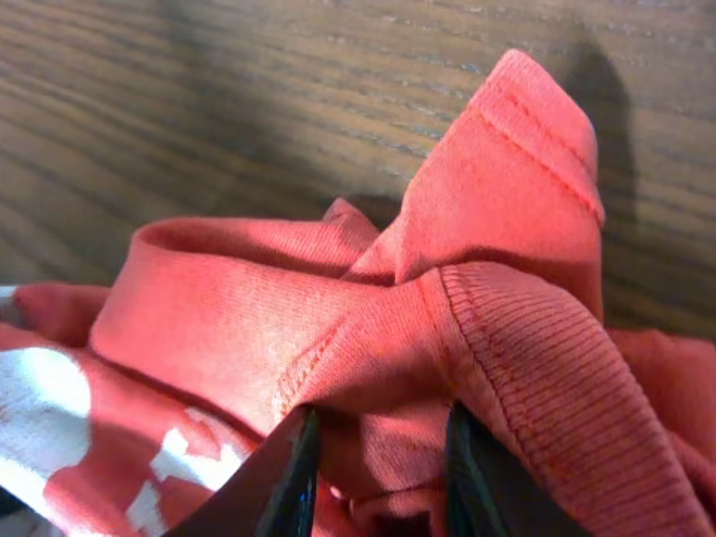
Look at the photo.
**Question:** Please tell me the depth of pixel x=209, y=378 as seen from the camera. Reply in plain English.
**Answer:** The scene depth at pixel x=209, y=378 is 11.6cm.

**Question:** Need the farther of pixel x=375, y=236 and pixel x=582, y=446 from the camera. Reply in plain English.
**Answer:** Comparing pixel x=582, y=446 and pixel x=375, y=236, the more distant object is pixel x=375, y=236.

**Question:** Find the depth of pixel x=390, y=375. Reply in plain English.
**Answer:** Pixel x=390, y=375 is at a depth of 9.1cm.

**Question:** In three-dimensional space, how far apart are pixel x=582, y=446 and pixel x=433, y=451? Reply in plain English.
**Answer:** Pixel x=433, y=451 lies at a distance from pixel x=582, y=446 of about 2.8cm.

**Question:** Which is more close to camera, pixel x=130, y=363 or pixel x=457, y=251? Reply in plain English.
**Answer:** Measured from the camera, the closer of pixel x=130, y=363 and pixel x=457, y=251 is pixel x=457, y=251.

